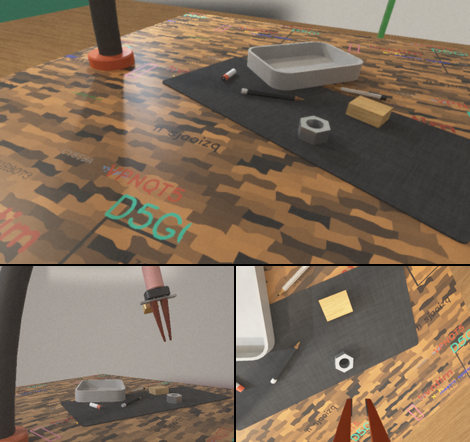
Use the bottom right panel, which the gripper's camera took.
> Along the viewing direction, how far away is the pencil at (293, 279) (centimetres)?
22.8 cm
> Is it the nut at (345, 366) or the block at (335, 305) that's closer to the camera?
the block
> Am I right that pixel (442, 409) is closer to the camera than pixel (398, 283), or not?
no
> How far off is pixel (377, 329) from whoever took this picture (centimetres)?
29.7 cm
